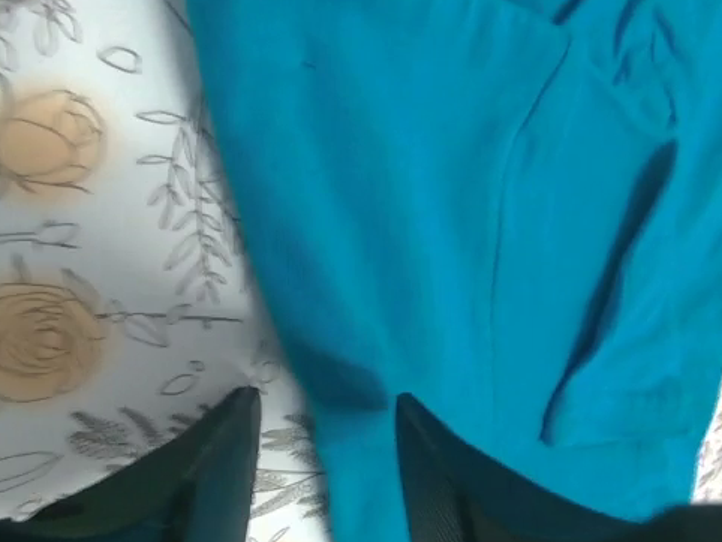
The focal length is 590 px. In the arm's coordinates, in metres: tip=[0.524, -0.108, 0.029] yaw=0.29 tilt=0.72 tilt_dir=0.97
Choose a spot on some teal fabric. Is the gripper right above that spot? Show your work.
Teal fabric: pixel (487, 160)
Where the gripper would land: (307, 389)
Error right in the picture ≈ 0.054 m
Error up in the picture ≈ 0.054 m
Picture right, in the arm's axes = (cos(yaw), sin(yaw)) = (cos(0.29), sin(0.29)) = (0.958, 0.286)
Picture up, in the arm's axes = (-sin(yaw), cos(yaw)) = (-0.286, 0.958)
Move = error right × picture right + error up × picture up = 0.054 × (0.958, 0.286) + 0.054 × (-0.286, 0.958) = (0.036, 0.067) m
Target = tip + move = (0.524, -0.108) + (0.036, 0.067) = (0.560, -0.041) m
Distance to move = √(0.036² + 0.067²) = 0.076 m
Lined up (within 0.02 m)? 0.076 ≥ 0.02, so no
